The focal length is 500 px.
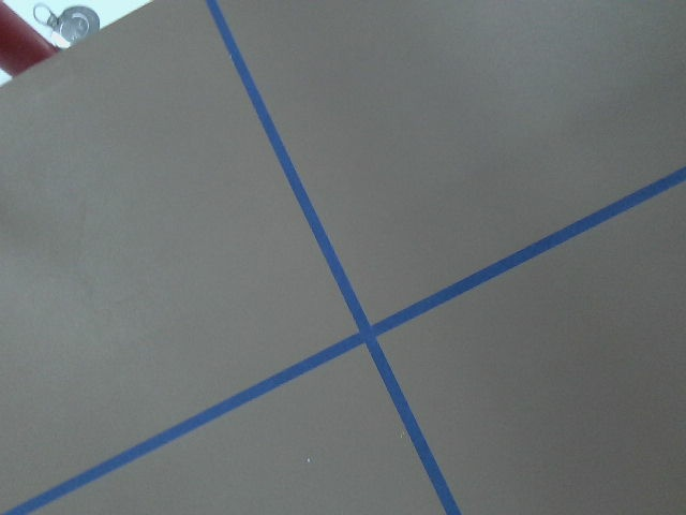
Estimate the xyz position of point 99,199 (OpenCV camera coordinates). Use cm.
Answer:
(-22.9, -5.7, 46.7)

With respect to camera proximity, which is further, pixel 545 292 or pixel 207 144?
pixel 207 144

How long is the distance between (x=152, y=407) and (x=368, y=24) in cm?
39.2

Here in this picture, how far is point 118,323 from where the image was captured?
0.443 metres

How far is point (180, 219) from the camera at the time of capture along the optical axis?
452 millimetres

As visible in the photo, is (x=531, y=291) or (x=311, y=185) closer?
(x=531, y=291)

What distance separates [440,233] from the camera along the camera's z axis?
0.416 meters

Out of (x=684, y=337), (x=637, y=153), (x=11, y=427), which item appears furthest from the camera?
(x=11, y=427)

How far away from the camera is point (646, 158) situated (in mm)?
403

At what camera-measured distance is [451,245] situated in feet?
1.355

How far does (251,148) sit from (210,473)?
0.924ft

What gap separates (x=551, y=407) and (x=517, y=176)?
0.610 ft

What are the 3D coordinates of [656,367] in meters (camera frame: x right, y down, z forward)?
(0.236, 0.081, 0.373)

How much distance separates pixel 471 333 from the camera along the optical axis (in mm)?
398

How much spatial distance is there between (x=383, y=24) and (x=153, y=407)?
0.398 m

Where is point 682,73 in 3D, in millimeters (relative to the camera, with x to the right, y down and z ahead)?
(283, -155, 411)

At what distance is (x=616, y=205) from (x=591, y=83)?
0.356 feet

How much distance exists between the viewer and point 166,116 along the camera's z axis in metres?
0.472

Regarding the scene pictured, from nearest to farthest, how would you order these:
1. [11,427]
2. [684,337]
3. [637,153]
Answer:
[684,337] < [637,153] < [11,427]

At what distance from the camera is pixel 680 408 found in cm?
36.5

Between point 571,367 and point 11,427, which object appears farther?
point 11,427

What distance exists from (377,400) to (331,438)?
0.156 ft

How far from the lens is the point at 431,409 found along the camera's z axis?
1.284ft
